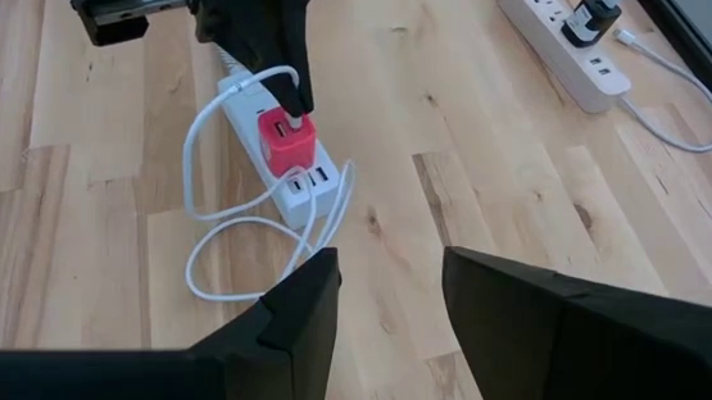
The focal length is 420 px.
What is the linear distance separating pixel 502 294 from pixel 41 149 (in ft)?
1.243

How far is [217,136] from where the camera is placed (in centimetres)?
35.3

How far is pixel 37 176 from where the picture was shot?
31.7 cm

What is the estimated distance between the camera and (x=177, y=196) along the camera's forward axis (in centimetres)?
32.5

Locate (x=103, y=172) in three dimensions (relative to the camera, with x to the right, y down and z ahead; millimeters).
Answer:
(-201, -22, 325)

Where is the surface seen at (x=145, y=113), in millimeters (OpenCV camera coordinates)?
(-182, -75, 354)

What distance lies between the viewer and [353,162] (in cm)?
36.3

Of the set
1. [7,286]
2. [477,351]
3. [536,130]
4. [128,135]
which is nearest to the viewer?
[477,351]

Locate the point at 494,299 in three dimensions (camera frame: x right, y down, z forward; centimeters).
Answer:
(2.6, 1.9, 8.0)

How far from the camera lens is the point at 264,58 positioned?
0.247 m

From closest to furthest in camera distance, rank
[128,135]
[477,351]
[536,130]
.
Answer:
[477,351] < [128,135] < [536,130]

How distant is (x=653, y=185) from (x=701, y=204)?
4.5cm

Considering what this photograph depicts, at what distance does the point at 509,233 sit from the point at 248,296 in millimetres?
216

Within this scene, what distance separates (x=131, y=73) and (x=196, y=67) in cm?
5.7

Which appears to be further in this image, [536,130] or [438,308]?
[536,130]

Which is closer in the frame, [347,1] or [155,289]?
[155,289]

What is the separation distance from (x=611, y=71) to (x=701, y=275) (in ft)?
0.660

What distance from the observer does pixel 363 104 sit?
392 millimetres

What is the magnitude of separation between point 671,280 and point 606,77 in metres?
0.194

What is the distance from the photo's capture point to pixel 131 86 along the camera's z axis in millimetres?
363

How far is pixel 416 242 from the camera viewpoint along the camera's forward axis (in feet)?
1.101

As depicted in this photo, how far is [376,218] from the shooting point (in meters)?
0.342

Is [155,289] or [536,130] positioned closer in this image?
[155,289]
